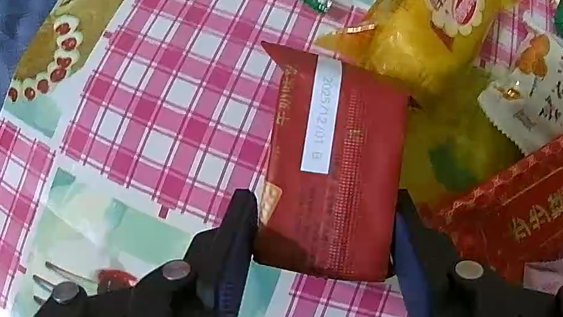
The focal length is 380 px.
Suppose a light puff of air blows the yellow packet at 429,21 slightly toward the camera's left. Do the yellow packet at 429,21 and the red wrapper at 338,126 end up closer together or further apart? closer together
Which side should I shove the yellow packet at 429,21 from, right or left, so it slides out of the frame across the closer side edge? left
